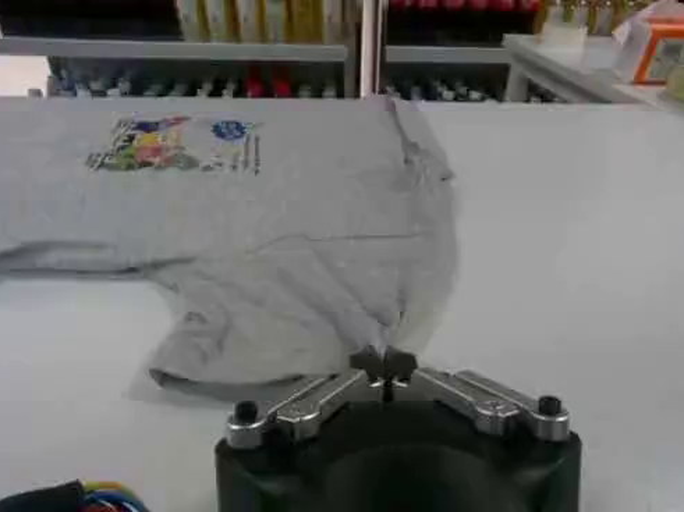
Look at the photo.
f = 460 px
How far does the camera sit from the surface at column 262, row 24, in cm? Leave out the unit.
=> 121.5
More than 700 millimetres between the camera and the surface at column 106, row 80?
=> yes
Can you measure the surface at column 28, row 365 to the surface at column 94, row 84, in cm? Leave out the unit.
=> 136.3
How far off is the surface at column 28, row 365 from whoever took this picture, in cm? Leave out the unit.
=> 23.2
